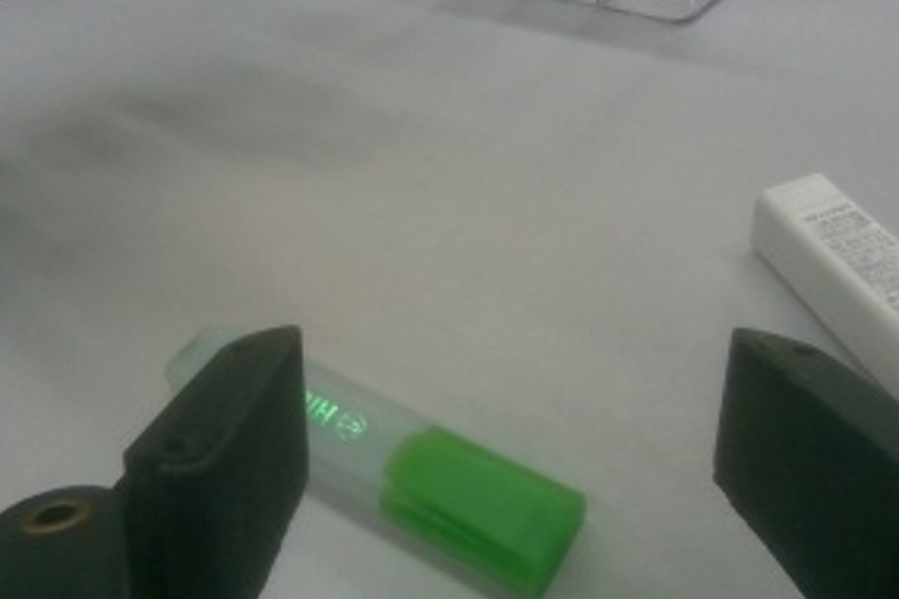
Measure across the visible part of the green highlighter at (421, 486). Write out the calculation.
True size ~ 2.4 cm
Edge pixels: (401, 528), (449, 432)
Size in the image = sqrt((449 - 401)**2 + (528 - 432)**2) = 107 px
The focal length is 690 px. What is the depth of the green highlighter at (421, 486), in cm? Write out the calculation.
Distance = focal length * true size / size in the image = 690 * 2.4 / 107 = 15.5 cm
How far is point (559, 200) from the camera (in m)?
0.224
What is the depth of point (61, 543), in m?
0.061
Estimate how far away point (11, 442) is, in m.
0.203
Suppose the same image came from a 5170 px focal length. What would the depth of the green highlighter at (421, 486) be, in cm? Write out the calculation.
Distance = focal length * true size / size in the image = 5170 * 2.4 / 107 = 116.0 cm
